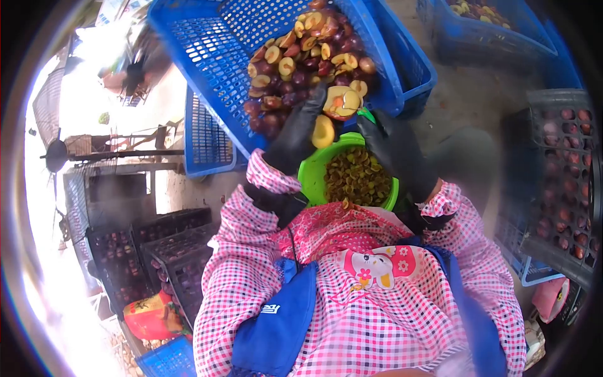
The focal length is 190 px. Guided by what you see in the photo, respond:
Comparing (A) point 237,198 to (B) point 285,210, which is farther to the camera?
(B) point 285,210

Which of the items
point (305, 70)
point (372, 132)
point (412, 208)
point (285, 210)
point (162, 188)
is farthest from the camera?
point (162, 188)

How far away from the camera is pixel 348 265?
11.62 inches

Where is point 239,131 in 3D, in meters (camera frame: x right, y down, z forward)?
(-0.182, -0.161, 0.456)

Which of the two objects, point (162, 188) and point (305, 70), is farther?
point (162, 188)

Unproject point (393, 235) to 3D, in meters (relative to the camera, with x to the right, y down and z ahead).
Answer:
(0.159, 0.081, 0.338)

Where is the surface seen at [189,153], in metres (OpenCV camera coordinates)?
(-0.530, -0.178, 0.715)

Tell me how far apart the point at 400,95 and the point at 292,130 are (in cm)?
20.1

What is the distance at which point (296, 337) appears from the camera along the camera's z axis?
159 millimetres

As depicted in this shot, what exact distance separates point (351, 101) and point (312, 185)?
0.367 m

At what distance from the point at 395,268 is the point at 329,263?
0.352 ft

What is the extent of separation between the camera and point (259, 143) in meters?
0.478

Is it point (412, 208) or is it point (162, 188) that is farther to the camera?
point (162, 188)

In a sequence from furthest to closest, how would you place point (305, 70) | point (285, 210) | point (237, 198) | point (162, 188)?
point (162, 188) → point (305, 70) → point (285, 210) → point (237, 198)

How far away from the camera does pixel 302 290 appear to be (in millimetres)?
231

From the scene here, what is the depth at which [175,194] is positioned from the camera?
51.13 inches

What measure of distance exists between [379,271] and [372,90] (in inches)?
15.30

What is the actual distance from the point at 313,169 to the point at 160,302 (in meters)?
0.856

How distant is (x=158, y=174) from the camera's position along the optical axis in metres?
1.475

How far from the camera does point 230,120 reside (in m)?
0.438

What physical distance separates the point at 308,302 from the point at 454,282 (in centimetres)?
17.9

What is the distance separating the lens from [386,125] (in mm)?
247

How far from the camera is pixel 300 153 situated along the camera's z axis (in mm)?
304
